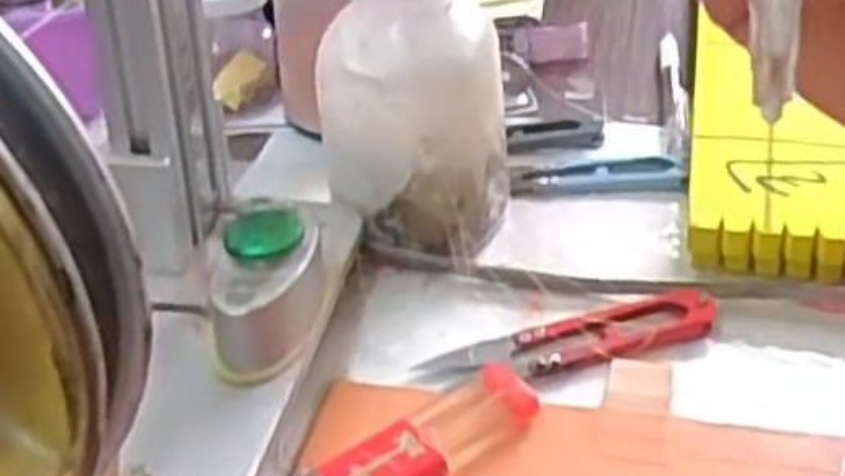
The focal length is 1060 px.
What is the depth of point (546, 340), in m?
0.35
